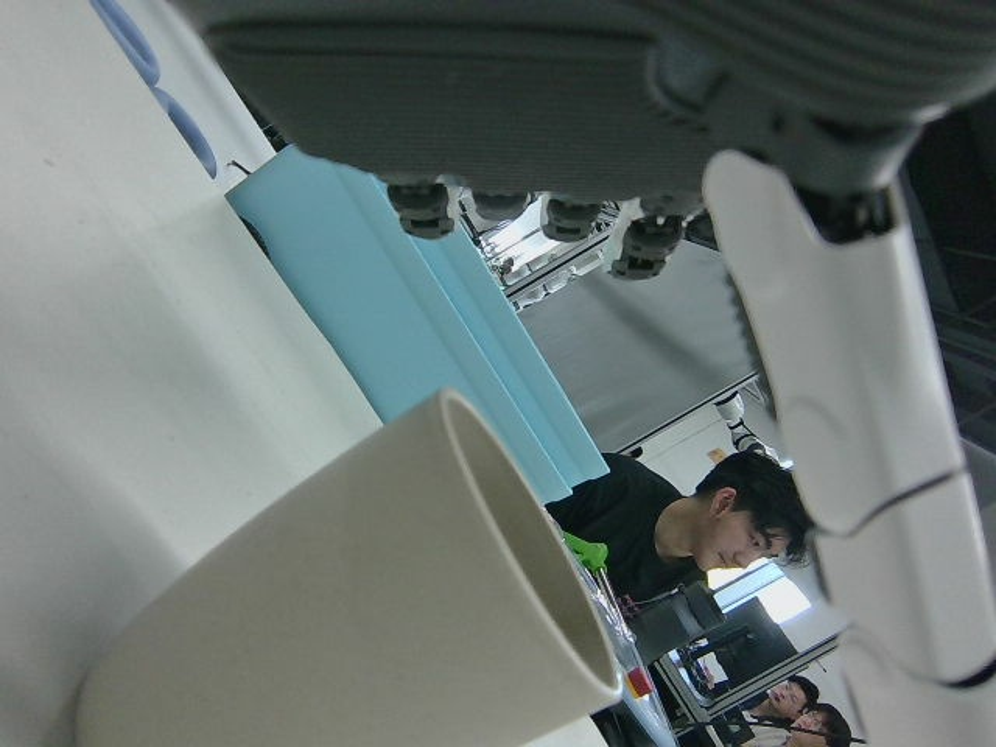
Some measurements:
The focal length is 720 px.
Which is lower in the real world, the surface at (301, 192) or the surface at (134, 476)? the surface at (134, 476)
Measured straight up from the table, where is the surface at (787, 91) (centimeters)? 16.1 centimeters
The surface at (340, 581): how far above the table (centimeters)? 7.5 centimeters
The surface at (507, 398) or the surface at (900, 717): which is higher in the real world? the surface at (900, 717)
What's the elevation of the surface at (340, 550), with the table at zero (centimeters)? 7.6 centimeters
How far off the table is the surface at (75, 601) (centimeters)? 0.0 centimeters
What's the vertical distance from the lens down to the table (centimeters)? 13.1 centimeters
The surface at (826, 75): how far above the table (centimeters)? 16.3 centimeters
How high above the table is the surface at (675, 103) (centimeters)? 15.5 centimeters
